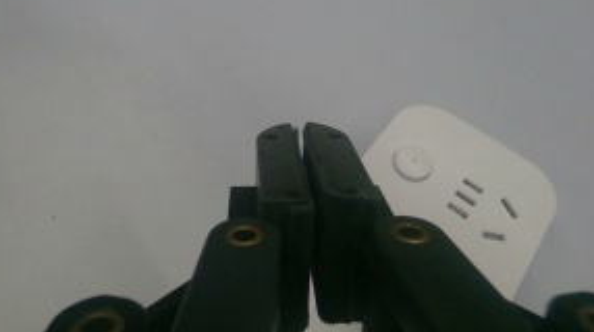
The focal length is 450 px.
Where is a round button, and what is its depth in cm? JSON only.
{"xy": [412, 160], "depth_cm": 17.0}
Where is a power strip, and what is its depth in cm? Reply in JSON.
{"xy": [451, 179], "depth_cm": 16.8}
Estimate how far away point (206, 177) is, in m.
0.202
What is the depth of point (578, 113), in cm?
22.7
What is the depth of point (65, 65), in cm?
23.3
